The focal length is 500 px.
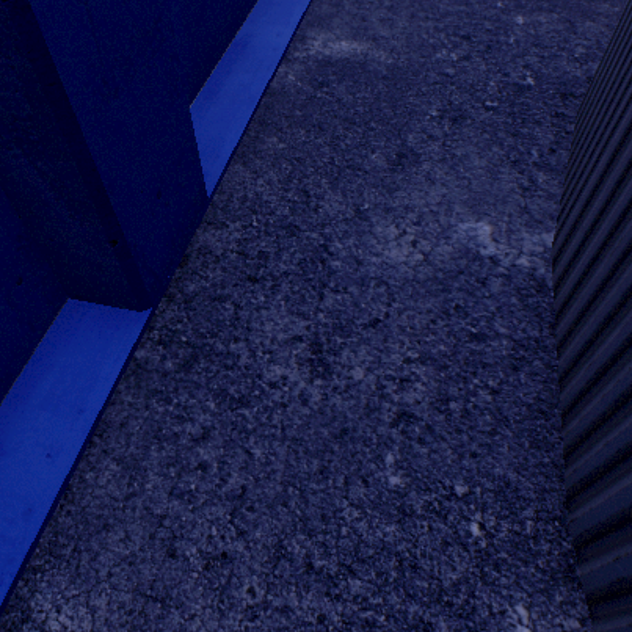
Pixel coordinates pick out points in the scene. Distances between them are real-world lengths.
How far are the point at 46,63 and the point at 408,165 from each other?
238 cm

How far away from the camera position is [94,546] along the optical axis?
1.95 meters

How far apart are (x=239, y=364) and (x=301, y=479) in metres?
0.66

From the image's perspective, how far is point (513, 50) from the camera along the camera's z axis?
4.33 meters

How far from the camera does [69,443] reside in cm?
217

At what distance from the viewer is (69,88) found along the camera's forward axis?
1.71 meters

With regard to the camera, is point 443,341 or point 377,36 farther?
point 377,36

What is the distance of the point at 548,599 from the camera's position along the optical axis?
191cm

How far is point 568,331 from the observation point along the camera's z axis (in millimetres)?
2475

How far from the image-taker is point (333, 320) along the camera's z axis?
2666 millimetres

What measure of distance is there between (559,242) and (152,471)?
2388 millimetres

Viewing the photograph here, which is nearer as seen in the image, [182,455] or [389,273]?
[182,455]

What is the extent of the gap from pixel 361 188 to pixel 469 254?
0.82 m

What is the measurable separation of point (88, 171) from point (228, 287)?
3.43ft

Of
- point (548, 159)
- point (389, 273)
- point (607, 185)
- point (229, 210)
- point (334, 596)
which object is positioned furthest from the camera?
point (548, 159)

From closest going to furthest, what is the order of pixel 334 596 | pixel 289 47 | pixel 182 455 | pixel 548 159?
pixel 334 596 < pixel 182 455 < pixel 548 159 < pixel 289 47

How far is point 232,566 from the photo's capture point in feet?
6.32

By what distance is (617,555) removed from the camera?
68.9 inches

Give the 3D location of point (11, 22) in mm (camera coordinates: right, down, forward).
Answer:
(-941, -902, 1471)

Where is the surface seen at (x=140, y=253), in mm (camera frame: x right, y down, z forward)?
(-879, -308, 2410)

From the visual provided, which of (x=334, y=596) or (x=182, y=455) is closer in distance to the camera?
(x=334, y=596)

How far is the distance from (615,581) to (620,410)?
558mm

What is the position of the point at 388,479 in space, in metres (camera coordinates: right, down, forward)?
(0.29, 0.70, 2.16)
